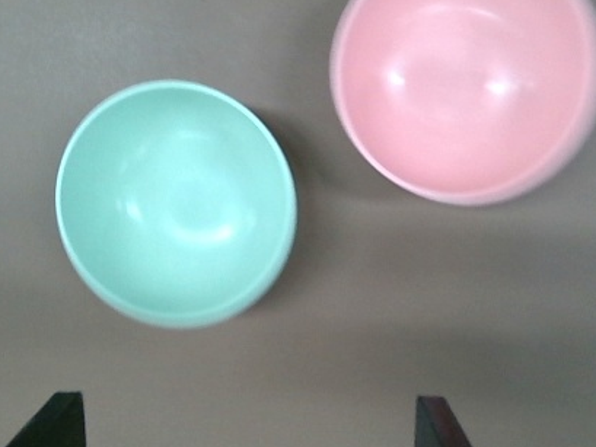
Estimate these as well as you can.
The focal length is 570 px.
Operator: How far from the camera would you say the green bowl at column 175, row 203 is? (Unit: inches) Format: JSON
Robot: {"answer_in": 14.1}
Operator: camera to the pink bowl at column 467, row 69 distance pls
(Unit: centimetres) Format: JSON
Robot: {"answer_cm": 32.9}
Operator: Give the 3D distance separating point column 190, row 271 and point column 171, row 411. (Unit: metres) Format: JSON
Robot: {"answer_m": 0.106}
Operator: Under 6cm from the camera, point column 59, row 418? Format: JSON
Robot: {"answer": false}
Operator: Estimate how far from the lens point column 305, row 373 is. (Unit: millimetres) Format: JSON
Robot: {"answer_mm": 377}
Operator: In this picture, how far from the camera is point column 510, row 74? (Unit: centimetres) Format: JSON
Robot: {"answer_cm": 32.4}
